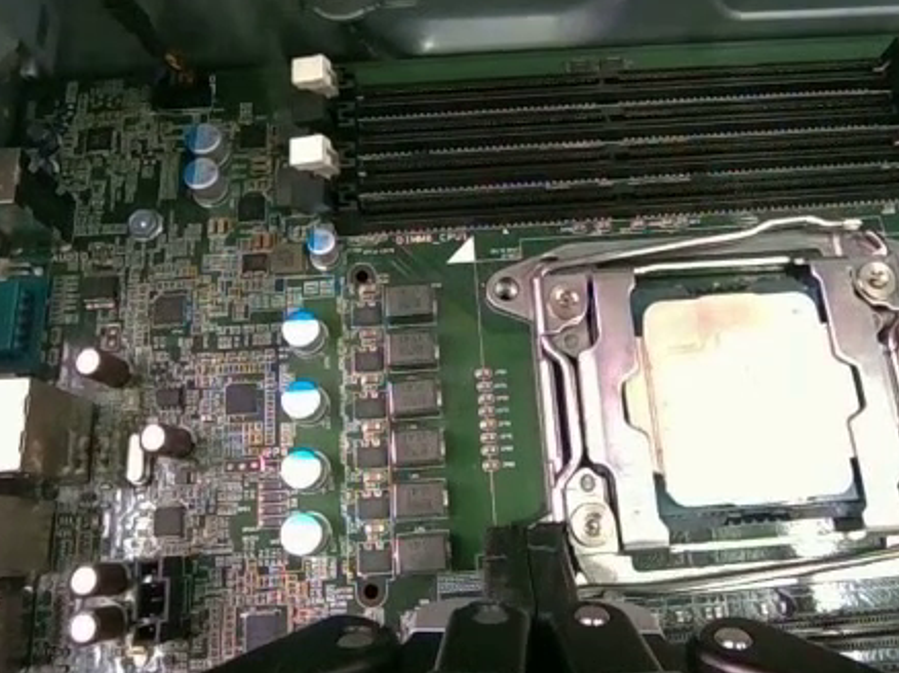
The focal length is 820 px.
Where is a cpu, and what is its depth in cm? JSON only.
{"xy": [746, 399], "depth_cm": 17.0}
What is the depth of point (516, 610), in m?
0.111
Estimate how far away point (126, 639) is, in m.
0.158
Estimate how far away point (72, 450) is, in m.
0.168
